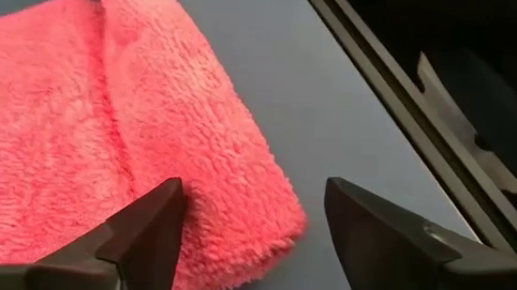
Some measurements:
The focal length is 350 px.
Splitting the photo down the middle, which half would be safe to throw away if the black frame rail at column 503, row 231 is needed, right or left? left
In a 180-degree rotated copy of this photo, is the gripper to the left of the black frame rail at column 503, row 231? no
